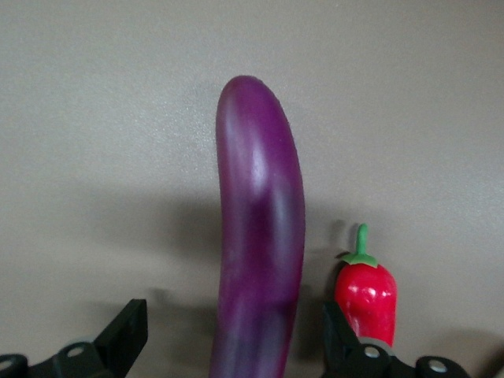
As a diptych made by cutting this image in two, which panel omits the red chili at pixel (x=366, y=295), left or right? Left.
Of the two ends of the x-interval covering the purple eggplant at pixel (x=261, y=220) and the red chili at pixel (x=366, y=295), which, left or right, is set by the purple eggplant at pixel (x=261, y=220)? Left.
